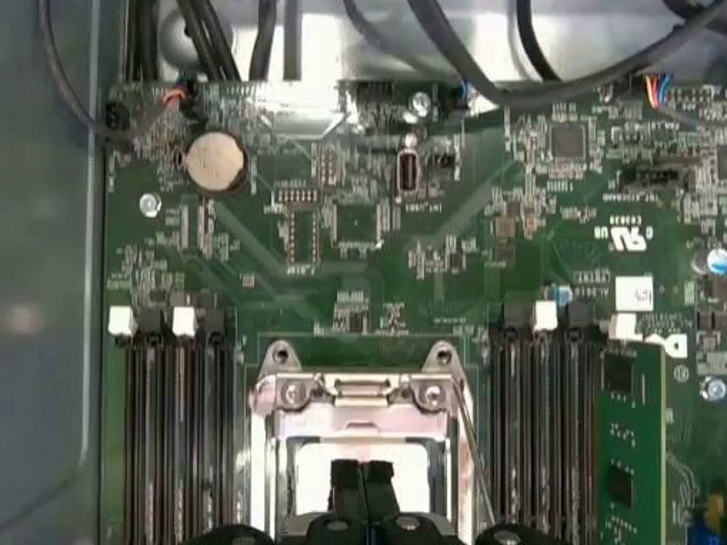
### I'd like the distance from the camera to the small white sticker at (633, 293). Answer in millimetres. Roughly is fine. Digits only.
200

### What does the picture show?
A gripper is over a green computer motherboard with a processor socket, memory slots and black cables.

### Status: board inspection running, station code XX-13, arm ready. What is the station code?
It is XX-13.

### camera to the spot at pixel (43, 37) longer than camera to the spot at pixel (312, 57)? (Y/N)
N

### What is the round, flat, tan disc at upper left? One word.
Battery

### Camera distance of the spot at pixel (277, 296)? Answer in millimetres. Roughly is fine. Digits only.
195

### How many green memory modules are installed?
There is one green memory module installed.

